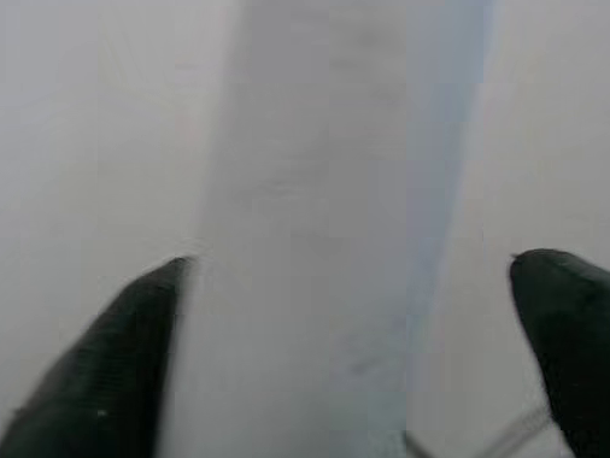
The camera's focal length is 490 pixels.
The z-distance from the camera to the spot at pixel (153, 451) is 2.9 inches.
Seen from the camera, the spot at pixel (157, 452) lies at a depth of 3.0 inches.
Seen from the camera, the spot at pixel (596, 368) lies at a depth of 2.7 inches.
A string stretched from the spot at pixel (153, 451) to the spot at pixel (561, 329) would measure 2.6 inches.
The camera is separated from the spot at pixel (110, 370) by 2.7 inches.
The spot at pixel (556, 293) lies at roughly 3.2 inches from the camera.
